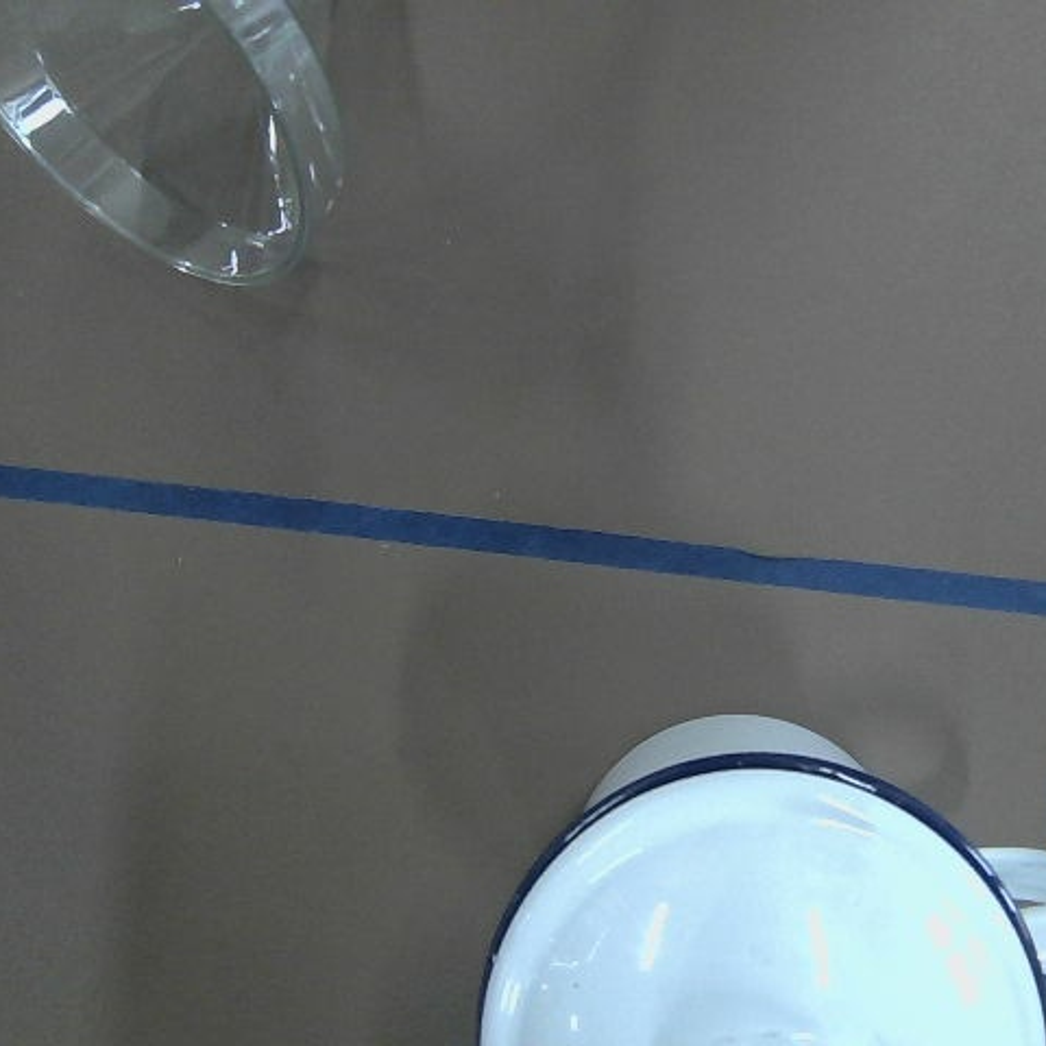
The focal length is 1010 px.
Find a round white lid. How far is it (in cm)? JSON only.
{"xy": [757, 905], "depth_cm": 18.5}
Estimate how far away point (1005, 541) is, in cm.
29.6
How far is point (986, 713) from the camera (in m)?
0.29
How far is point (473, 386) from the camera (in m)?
0.30
